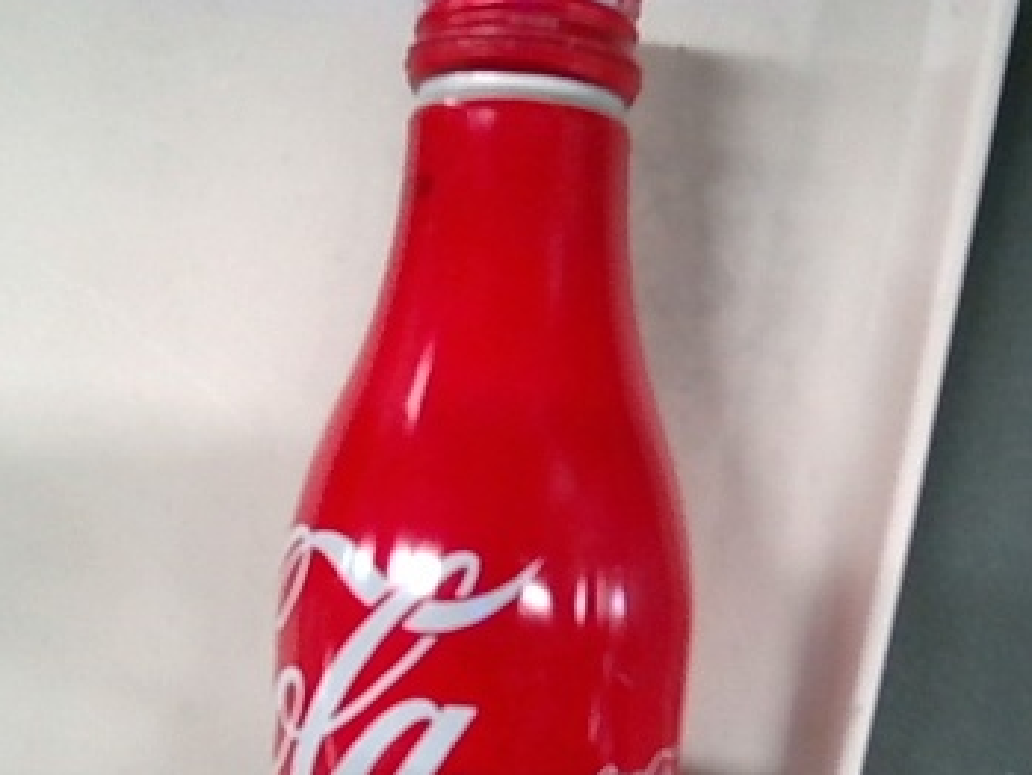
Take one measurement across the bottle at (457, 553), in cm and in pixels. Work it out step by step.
Physical size ≈ 4.5 cm
Opposite edges: (287, 546), (686, 563)
Size in pixels = √((686 − 287)² + (563 − 546)²) = 399 px
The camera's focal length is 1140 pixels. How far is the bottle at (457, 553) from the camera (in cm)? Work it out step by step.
Distance from the camera = focal length × physical size / size in pixels = 1140 × 4.5 / 399 = 12.9 cm
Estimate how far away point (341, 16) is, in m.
0.179
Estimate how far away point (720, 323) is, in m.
0.171
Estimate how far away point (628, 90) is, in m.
0.129
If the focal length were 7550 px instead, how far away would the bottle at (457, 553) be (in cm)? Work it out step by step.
Distance from the camera = focal length × physical size / size in pixels = 7550 × 4.5 / 399 = 85.2 cm
